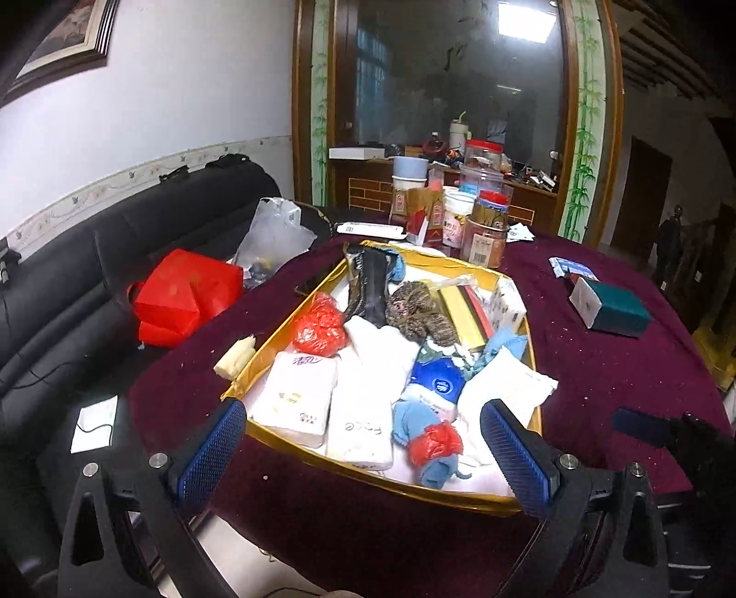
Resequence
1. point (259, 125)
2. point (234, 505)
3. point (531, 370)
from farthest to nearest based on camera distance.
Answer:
point (259, 125) → point (531, 370) → point (234, 505)

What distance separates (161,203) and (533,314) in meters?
1.248

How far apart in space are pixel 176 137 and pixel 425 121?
4.243 feet

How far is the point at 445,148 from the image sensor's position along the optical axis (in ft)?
3.839

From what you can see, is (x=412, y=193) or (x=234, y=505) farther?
(x=412, y=193)

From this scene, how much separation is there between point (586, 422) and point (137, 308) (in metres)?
1.051

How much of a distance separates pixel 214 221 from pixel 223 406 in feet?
4.059

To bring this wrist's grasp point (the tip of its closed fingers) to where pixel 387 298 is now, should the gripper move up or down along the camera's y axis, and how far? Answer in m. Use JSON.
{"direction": "up", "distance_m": 0.056}

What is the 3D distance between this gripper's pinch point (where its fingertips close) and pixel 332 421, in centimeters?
8.1

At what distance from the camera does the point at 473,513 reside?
155 mm

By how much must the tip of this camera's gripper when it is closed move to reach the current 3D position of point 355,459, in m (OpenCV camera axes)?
(-0.005, 0.061, 0.043)

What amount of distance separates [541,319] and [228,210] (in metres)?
1.277

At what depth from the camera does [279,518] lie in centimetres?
14.9

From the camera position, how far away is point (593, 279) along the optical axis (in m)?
0.455

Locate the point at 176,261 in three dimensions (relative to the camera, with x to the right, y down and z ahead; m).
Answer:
(-0.589, -0.175, 0.738)

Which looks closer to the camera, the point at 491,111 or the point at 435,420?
the point at 435,420

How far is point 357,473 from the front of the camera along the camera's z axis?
0.154m

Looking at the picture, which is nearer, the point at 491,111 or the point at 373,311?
the point at 373,311

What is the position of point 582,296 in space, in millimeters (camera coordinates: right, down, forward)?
(358, -35, 360)

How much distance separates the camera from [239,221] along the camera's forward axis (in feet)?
3.885

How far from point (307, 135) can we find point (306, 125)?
2.69 inches

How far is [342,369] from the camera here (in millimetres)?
256

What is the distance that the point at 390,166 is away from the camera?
4.234 ft

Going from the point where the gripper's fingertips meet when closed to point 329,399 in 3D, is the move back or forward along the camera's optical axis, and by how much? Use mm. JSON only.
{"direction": "forward", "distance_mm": 79}

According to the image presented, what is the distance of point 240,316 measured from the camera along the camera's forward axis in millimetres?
331

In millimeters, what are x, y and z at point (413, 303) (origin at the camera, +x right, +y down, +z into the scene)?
(47, -13, 262)

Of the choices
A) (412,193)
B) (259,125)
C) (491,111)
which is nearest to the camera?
(412,193)
